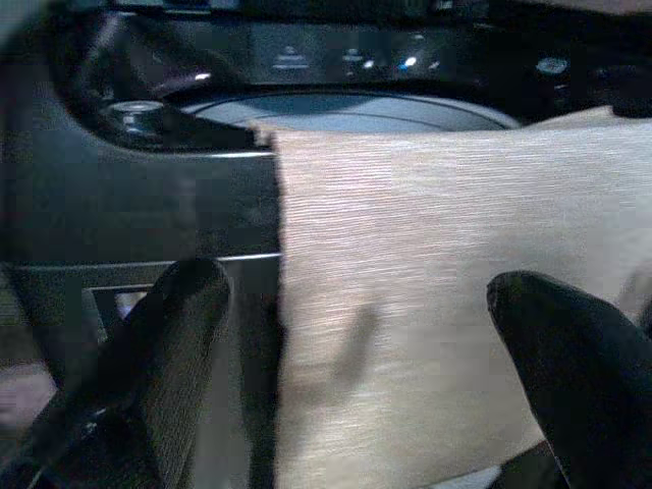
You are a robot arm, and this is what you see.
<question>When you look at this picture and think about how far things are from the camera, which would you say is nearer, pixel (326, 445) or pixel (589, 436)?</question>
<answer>pixel (589, 436)</answer>
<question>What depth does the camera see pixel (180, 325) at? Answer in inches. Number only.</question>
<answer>2.9</answer>
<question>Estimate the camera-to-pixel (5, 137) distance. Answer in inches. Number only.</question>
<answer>6.9</answer>
